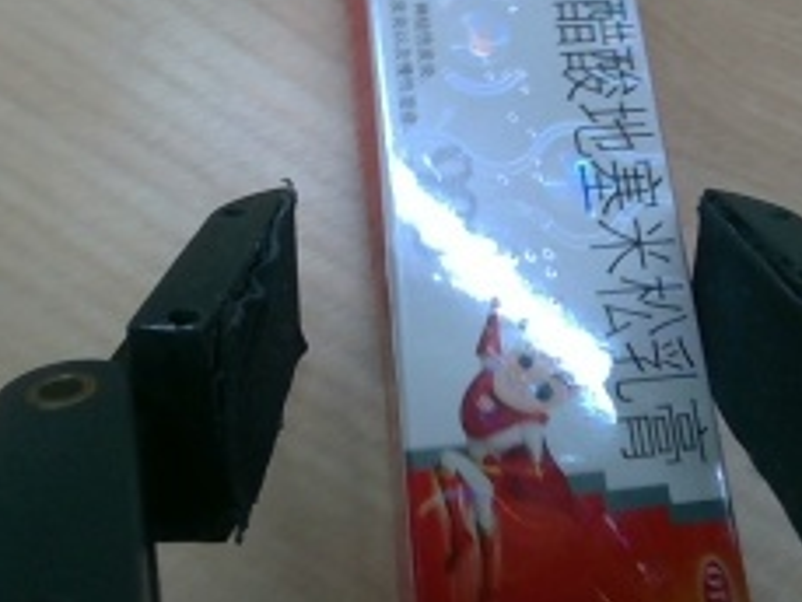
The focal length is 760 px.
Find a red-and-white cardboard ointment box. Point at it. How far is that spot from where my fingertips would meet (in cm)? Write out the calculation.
Where the fingertips would meet: pixel (489, 239), depth ~ 11.2 cm
Red-and-white cardboard ointment box: pixel (569, 502), depth ~ 7.8 cm
Forward = object depth - fingertip depth = 7.8 - 11.2 = -3.4 cm
Right of the fingertips ~ 0.6 cm
Down from the fingertips ~ 2.5 cm
Total distance = sqrt(forward**2 + right**2 + down**2) = sqrt((-3.4)**2 + 0.6**2 + 2.5**2) = 4.3 cm
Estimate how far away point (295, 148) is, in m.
0.127
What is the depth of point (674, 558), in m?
0.077
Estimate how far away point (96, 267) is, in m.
0.119
